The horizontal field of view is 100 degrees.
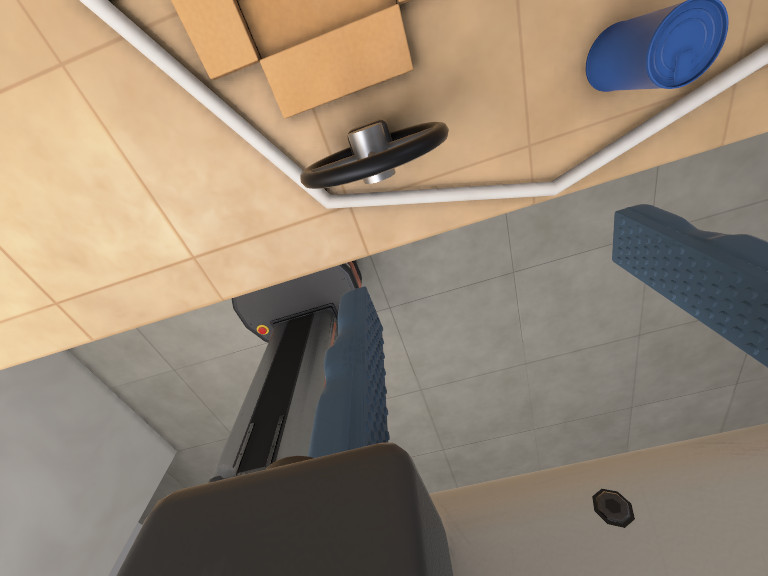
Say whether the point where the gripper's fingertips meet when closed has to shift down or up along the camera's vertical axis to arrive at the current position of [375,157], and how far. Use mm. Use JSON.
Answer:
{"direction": "up", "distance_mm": 115}

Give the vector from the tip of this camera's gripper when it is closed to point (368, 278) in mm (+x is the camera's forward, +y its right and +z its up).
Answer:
(1339, -68, 51)

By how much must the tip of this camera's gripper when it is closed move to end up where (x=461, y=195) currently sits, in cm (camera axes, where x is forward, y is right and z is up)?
(29.9, 10.8, 13.3)

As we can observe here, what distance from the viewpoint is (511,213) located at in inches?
52.97

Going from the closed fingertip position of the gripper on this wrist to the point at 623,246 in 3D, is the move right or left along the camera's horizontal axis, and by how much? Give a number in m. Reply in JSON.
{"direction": "right", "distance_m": 0.092}

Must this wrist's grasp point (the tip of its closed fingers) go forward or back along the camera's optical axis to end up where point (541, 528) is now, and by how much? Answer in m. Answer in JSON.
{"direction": "back", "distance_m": 0.096}

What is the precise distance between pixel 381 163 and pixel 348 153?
0.142 m

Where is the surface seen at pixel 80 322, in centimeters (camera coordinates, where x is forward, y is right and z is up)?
(53.3, -50.3, -5.7)

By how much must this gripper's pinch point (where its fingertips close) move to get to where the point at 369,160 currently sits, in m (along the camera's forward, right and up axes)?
(0.130, -0.009, 0.113)

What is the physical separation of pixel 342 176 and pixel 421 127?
5.35 inches

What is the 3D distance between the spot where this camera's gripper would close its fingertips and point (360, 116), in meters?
0.342

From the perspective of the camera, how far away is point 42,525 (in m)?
1.338

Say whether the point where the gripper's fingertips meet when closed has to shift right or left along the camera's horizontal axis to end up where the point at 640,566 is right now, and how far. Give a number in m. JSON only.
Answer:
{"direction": "right", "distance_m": 0.032}

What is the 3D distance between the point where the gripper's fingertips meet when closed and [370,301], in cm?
0.7

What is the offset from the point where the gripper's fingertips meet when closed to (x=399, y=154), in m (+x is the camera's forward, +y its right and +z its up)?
(0.130, 0.016, 0.118)

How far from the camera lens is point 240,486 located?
0.035m

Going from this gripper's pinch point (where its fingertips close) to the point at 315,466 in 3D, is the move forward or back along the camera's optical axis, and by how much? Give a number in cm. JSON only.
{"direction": "back", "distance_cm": 10.2}

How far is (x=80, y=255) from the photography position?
0.475m

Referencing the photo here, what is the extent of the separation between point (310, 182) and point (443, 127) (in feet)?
0.436

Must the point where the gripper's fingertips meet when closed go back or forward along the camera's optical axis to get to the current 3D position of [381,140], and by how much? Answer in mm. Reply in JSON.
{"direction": "forward", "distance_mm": 182}
